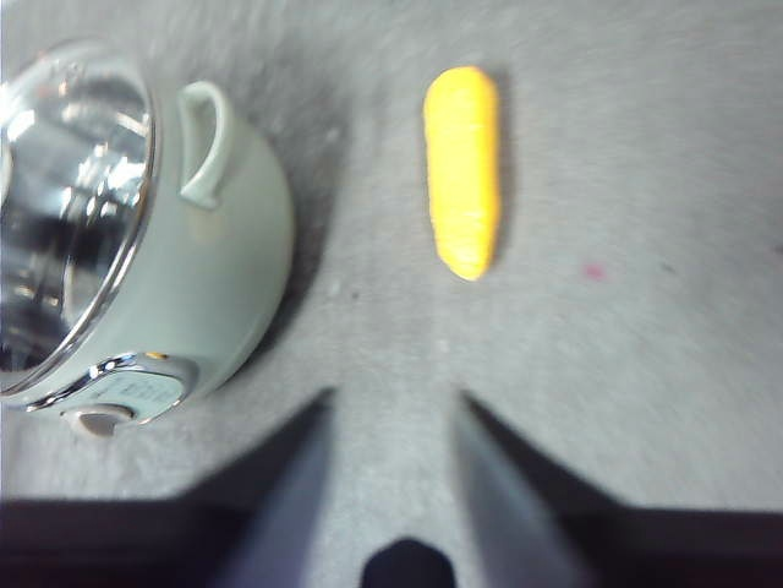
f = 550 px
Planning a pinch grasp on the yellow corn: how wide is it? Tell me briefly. The yellow corn is roughly 4.2 centimetres across.
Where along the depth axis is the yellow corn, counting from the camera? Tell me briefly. Along the camera's viewing axis, the yellow corn is 33.8 centimetres out.
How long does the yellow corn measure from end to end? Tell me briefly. Along its longest axis, the yellow corn measures 13.1 centimetres.
